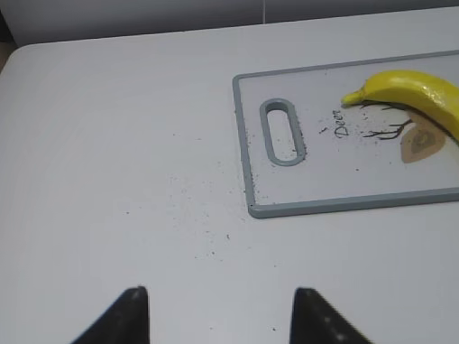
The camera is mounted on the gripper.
How far would the fingers have to move in a straight line to touch the plastic banana seen at (x=428, y=94)?
Answer:
about 43.0 cm
What's the sideways correction so the jaws line up with the cutting board seen at (x=316, y=155)?
Answer:
right 10.3 cm
Moving forward 20 cm along where it's aimed, does the hand stay short of the cutting board seen at (x=316, y=155)? Answer yes or no.
Answer:
yes
